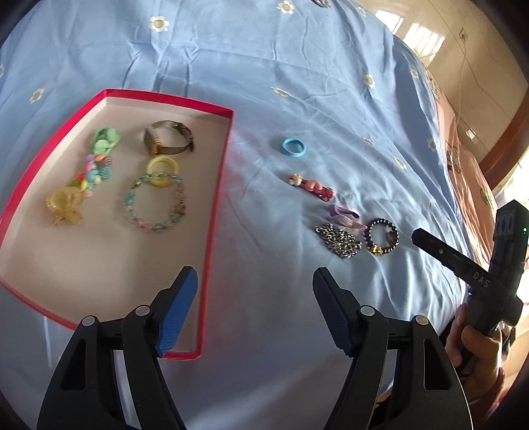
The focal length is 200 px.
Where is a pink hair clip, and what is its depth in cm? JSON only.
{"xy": [311, 185], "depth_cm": 23.8}
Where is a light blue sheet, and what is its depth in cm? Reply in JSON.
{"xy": [270, 367], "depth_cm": 12.2}
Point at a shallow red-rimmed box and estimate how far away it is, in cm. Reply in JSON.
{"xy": [101, 268], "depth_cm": 12.6}
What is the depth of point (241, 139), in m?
0.27
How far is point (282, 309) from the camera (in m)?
0.15
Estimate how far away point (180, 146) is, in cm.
21.7
